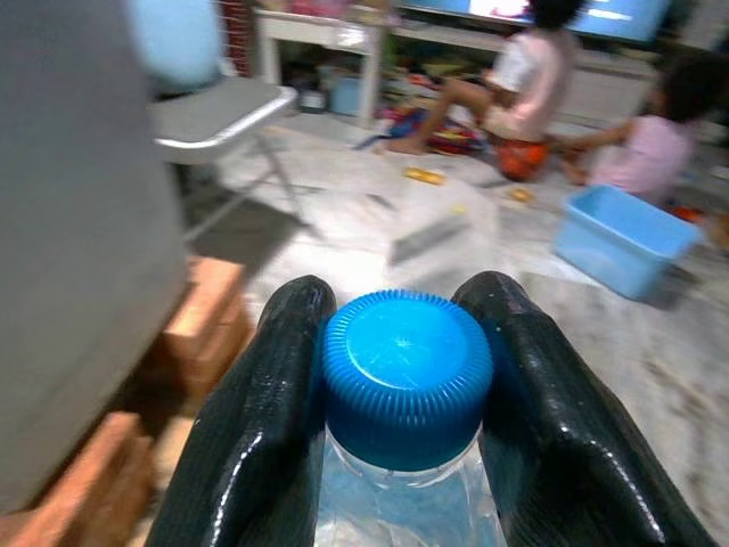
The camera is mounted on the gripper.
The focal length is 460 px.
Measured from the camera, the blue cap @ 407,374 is 0.07 meters away.
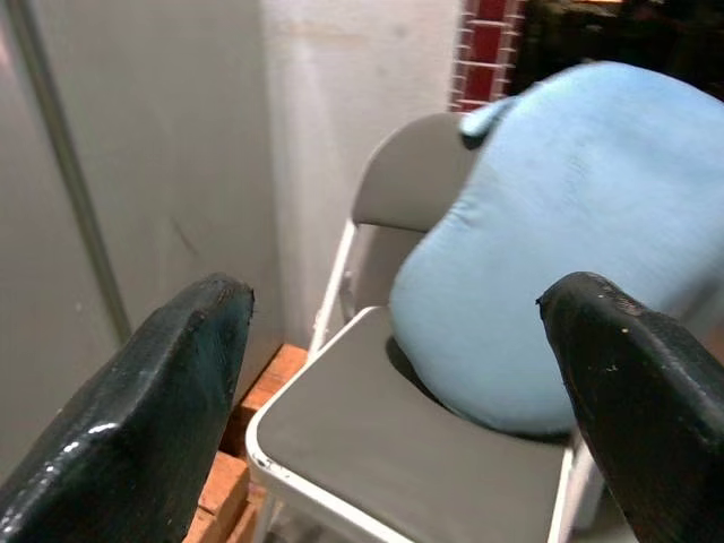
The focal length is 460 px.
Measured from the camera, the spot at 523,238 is 0.55 meters away.
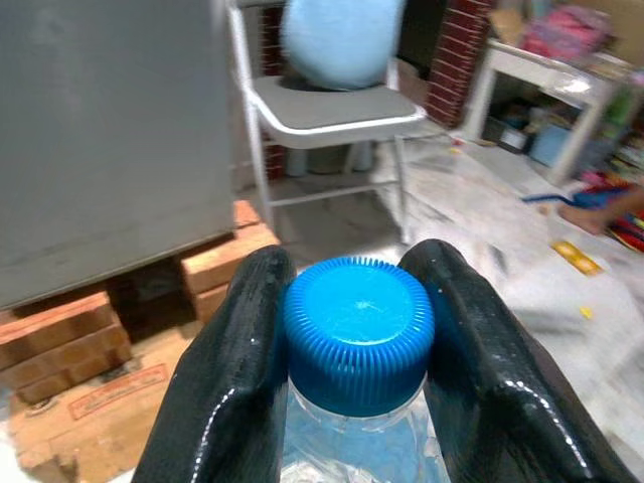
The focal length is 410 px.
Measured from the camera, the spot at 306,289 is 0.08 meters away.
